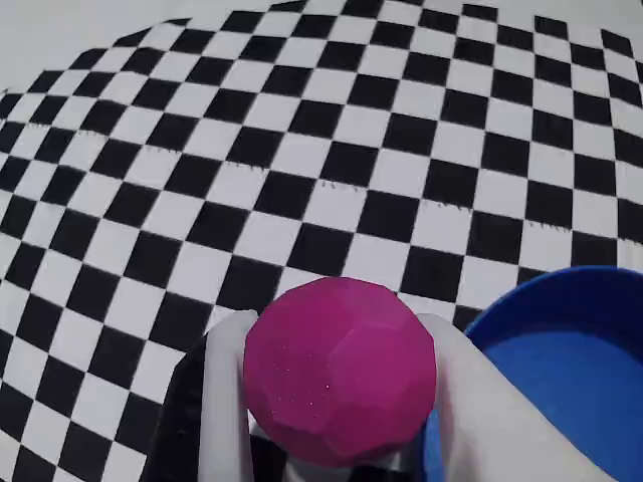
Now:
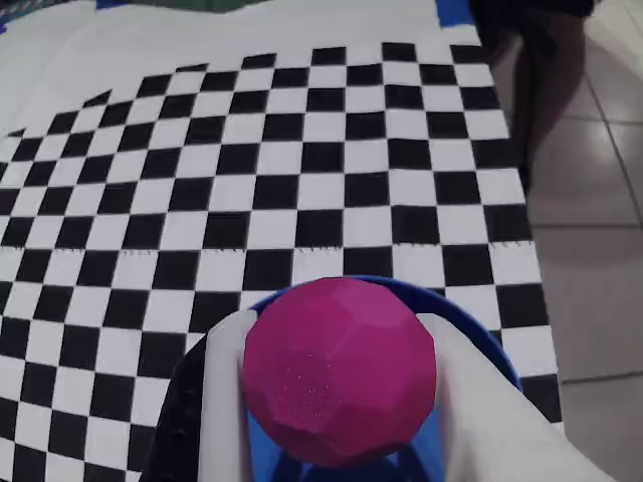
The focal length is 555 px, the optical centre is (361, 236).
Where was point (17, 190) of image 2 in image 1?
[174, 84]
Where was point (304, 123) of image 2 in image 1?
[532, 88]
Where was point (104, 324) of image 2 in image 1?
[289, 264]
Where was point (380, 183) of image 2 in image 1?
[606, 171]
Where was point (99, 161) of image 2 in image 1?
[291, 72]
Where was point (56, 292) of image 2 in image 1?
[223, 213]
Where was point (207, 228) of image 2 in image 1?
[428, 176]
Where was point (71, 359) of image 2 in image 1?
[236, 299]
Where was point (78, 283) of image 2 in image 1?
[256, 208]
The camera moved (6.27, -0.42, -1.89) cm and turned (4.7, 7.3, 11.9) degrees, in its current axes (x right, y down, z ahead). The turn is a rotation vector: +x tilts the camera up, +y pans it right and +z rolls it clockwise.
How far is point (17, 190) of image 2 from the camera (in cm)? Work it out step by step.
Same point in image 1: (174, 84)
Lens distortion: too large to triangulate
Depth ≈ 25.0 cm
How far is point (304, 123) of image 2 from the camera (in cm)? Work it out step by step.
Same point in image 1: (532, 88)
Lens distortion: too large to triangulate
Depth ≈ 26.9 cm
